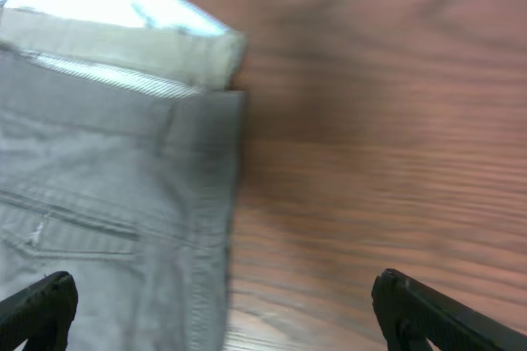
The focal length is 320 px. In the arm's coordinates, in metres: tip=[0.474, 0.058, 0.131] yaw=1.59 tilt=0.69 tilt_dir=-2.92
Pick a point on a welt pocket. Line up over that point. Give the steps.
Welt pocket: pixel (51, 229)
Going straight down, the gripper lands at: (255, 264)
Error right in the picture ~ -0.135 m
Error up in the picture ~ 0.023 m
Picture right, in the arm's axes = (cos(yaw), sin(yaw)) = (cos(1.59), sin(1.59)) = (-0.019, 1.000)
Picture up, in the arm's axes = (-sin(yaw), cos(yaw)) = (-1.000, -0.019)
Move = error right * picture right + error up * picture up = -0.135 * (-0.019, 1.000) + 0.023 * (-1.000, -0.019) = (-0.020, -0.135) m
Goal = tip + move = (0.474, 0.058) + (-0.020, -0.135) = (0.454, -0.077) m
Length of the move = sqrt((-0.020)**2 + (-0.135)**2) = 0.136 m
Lined up to begin with (within 0.02 m)? 0.136 >= 0.02, so no
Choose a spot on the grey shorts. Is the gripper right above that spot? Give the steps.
Grey shorts: pixel (74, 170)
Going straight down, the gripper lands at: (255, 264)
Error right in the picture ~ -0.125 m
Error up in the picture ~ 0.064 m
Picture right, in the arm's axes = (cos(yaw), sin(yaw)) = (cos(1.59), sin(1.59)) = (-0.019, 1.000)
Picture up, in the arm's axes = (-sin(yaw), cos(yaw)) = (-1.000, -0.019)
Move = error right * picture right + error up * picture up = -0.125 * (-0.019, 1.000) + 0.064 * (-1.000, -0.019) = (-0.062, -0.126) m
Goal = tip + move = (0.474, 0.058) + (-0.062, -0.126) = (0.412, -0.068) m
Length of the move = sqrt((-0.062)**2 + (-0.126)**2) = 0.140 m
Lined up (within 0.02 m)? 0.140 >= 0.02, so no
